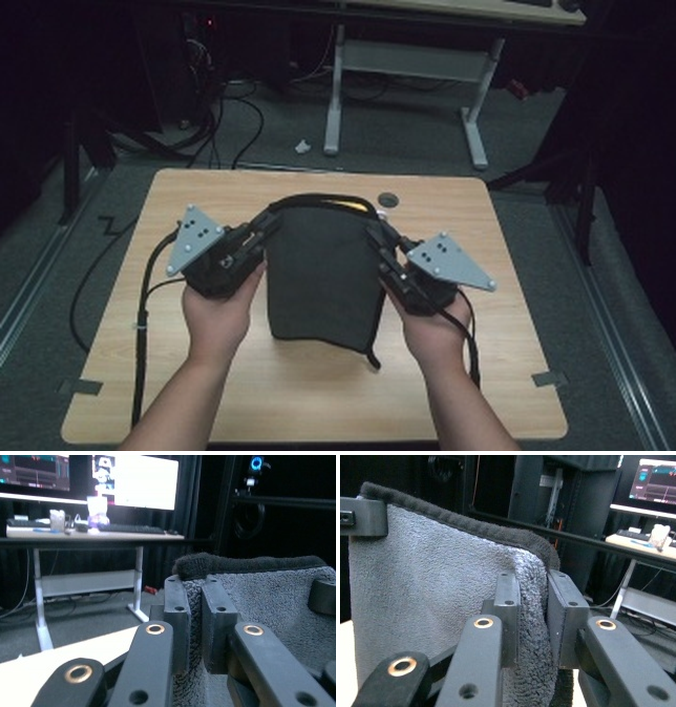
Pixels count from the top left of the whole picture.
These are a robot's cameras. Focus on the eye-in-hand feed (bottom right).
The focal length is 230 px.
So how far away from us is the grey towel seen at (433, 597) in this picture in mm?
145 millimetres.
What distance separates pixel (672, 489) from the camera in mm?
1273 millimetres.
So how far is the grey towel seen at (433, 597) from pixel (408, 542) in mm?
43 millimetres.
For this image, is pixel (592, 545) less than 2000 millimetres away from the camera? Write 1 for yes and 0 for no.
1
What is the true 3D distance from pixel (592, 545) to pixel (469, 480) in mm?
839 millimetres.
